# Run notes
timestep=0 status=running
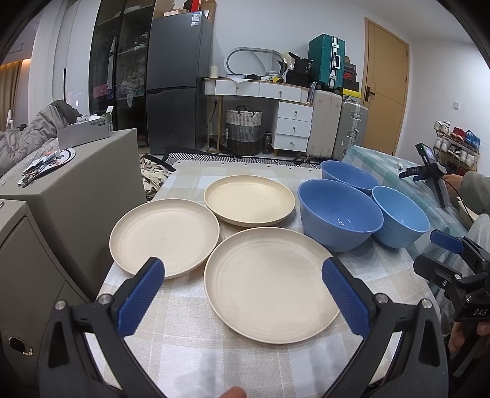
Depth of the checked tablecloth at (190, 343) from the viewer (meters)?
0.169m
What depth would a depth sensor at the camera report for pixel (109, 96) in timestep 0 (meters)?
1.352m
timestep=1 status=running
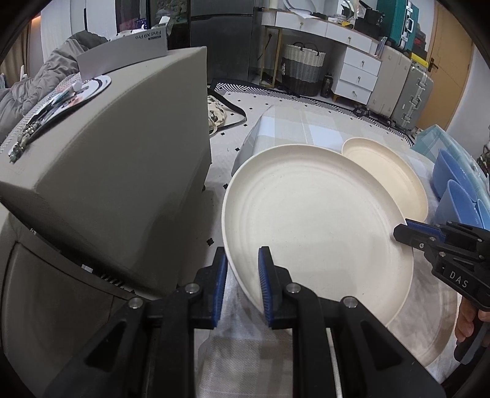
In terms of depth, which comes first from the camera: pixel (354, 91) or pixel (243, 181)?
pixel (243, 181)
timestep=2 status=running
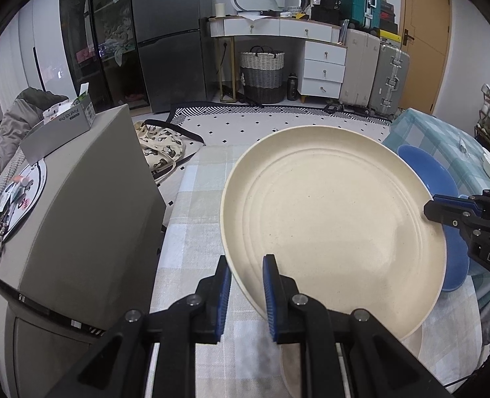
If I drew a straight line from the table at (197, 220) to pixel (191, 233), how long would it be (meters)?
0.025m
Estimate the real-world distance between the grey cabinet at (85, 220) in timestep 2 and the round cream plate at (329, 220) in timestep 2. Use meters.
0.338m
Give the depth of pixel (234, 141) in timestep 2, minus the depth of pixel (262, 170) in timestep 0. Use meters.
0.527m
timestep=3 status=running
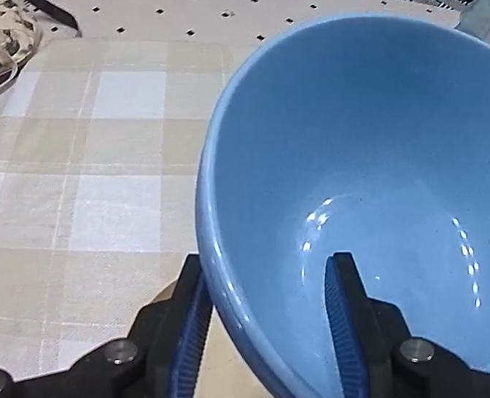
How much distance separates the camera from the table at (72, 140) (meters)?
0.389m
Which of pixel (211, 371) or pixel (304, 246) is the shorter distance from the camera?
pixel (304, 246)
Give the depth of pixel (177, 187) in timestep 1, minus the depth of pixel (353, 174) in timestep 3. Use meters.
0.153m
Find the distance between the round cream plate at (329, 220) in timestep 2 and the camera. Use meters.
0.149m
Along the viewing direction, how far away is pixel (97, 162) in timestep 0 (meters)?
0.334m
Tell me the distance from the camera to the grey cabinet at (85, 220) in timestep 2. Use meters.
0.249m
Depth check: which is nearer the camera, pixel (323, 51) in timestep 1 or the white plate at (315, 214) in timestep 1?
the white plate at (315, 214) in timestep 1
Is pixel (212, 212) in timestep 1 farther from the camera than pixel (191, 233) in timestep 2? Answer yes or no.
yes
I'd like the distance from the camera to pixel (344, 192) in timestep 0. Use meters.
0.357m
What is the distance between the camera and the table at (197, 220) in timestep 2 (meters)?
0.315m
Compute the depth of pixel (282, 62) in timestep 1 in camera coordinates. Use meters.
1.278m
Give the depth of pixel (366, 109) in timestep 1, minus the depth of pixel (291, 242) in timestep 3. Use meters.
1.126m
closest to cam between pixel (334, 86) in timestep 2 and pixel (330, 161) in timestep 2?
pixel (330, 161) in timestep 2
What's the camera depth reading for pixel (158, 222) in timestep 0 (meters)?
0.344m
